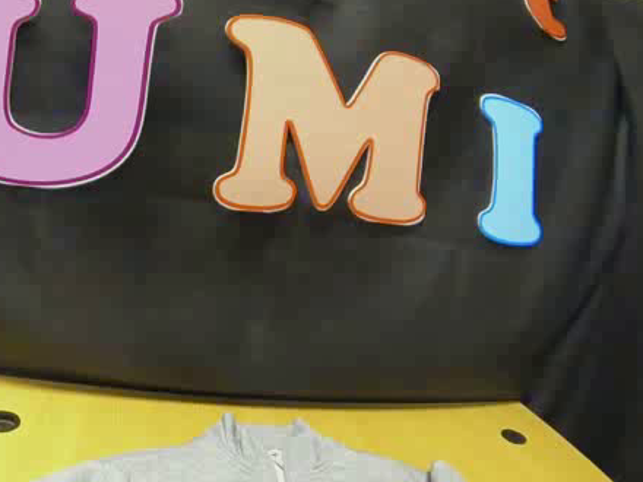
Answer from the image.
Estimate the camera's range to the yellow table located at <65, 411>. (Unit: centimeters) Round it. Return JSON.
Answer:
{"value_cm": 48}
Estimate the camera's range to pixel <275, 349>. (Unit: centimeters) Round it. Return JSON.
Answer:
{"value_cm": 64}
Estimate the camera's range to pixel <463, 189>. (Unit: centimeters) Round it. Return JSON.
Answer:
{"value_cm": 72}
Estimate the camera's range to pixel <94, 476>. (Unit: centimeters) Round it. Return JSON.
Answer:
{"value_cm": 37}
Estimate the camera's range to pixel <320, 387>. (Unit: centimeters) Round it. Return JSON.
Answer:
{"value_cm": 68}
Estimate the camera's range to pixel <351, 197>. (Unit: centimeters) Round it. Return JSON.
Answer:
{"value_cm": 64}
